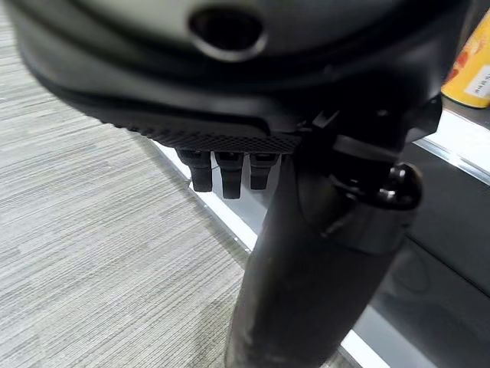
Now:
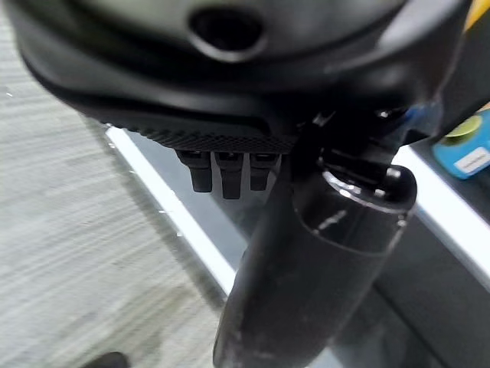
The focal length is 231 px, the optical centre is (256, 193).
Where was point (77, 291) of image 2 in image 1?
[180, 330]
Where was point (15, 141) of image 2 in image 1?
[121, 202]
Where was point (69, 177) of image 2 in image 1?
[162, 226]
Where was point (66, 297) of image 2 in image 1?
[172, 336]
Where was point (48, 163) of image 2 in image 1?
[146, 216]
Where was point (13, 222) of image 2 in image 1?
[125, 270]
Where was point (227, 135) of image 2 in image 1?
on the gripper
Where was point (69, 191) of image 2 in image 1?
[164, 238]
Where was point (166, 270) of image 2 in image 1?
hidden
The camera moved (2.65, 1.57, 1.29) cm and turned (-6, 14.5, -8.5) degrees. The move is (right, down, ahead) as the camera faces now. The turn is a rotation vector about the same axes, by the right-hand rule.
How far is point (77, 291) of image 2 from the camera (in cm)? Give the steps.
In image 1: (180, 330)
Lens distortion: small
Corrected for the turn = (180, 330) rotated by (6, -14.5, 8.5) degrees = (94, 297)
Disparity in x = 94 - 77 = 17 px
Pixels from centre = 94 - 256 = -162 px
Depth = (focal length × move right - pixels from centre × move ahead) / disparity = (231 × 2.65 - (-162) × 1.29) / 17 = (612.15 - (-208.98)) / 17 = 821.13 / 17 = 48.3 cm
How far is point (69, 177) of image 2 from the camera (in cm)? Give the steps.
In image 1: (162, 226)
Lens distortion: small
Corrected for the turn = (162, 226) rotated by (6, -14.5, 8.5) degrees = (83, 184)
Disparity in x = 83 - 69 = 14 px
Pixels from centre = 83 - 256 = -173 px
Depth = (focal length × move right - pixels from centre × move ahead) / disparity = (231 × 2.65 - (-173) × 1.29) / 14 = (612.15 - (-223.17)) / 14 = 835.32 / 14 = 59.7 cm
